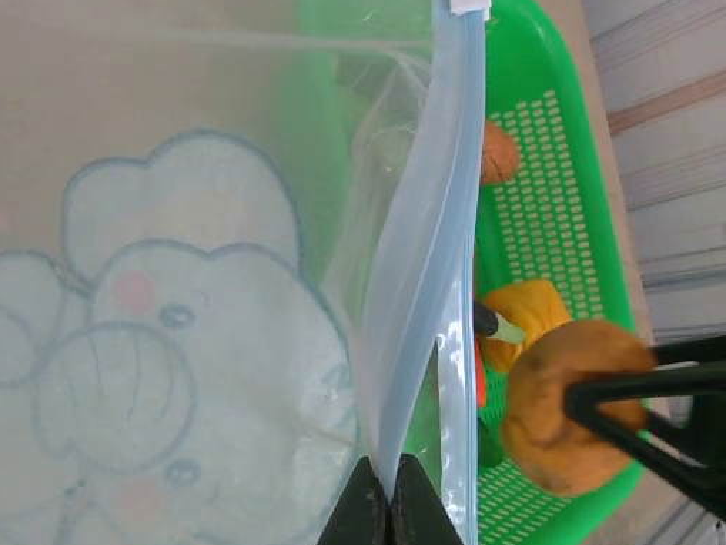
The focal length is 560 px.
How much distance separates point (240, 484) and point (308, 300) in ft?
0.378

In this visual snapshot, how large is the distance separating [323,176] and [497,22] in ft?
0.605

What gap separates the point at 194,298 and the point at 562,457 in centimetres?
21.3

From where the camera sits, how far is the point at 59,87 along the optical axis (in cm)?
29.2

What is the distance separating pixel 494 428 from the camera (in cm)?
43.1

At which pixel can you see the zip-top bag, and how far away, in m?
(171, 351), 0.308 m

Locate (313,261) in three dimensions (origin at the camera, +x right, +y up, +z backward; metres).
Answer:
(-0.032, 0.007, -0.358)

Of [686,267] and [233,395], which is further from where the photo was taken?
[686,267]

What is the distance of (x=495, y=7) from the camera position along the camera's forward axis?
1.308 ft

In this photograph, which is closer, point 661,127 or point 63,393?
point 63,393

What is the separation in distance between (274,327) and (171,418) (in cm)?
7.7

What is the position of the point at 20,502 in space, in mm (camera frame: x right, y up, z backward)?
(-161, -108, -260)

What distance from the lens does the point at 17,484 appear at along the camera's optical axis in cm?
26.1

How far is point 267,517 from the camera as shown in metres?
0.313

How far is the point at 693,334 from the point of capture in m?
0.702

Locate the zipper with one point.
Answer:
[455,236]

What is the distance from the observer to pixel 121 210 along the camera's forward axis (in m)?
0.309

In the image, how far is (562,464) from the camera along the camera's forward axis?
0.839ft
